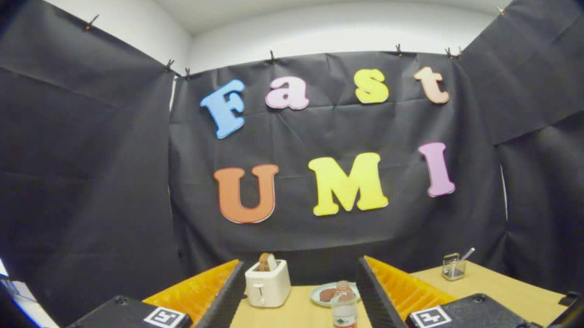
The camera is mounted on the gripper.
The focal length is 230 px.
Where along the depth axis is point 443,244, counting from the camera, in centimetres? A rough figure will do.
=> 91 cm
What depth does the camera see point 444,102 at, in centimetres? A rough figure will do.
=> 111 cm
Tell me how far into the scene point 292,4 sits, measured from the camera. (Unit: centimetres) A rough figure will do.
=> 191 cm
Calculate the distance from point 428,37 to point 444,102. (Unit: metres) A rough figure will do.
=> 1.08 m
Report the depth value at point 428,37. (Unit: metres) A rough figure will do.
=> 1.54 m
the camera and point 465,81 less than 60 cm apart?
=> No
